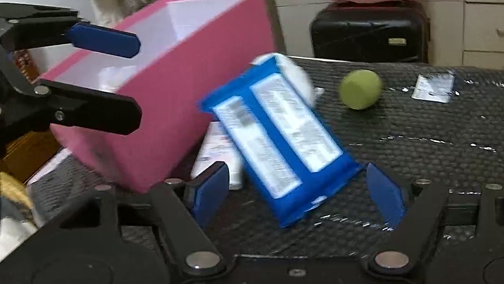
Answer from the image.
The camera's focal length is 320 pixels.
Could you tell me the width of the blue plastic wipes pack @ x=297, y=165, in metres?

0.071 m.

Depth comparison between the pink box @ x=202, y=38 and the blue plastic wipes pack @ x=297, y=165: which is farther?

The pink box.

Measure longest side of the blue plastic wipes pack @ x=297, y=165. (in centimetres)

12.6 cm.

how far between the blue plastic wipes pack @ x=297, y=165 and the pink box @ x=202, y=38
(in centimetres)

17.0 cm.

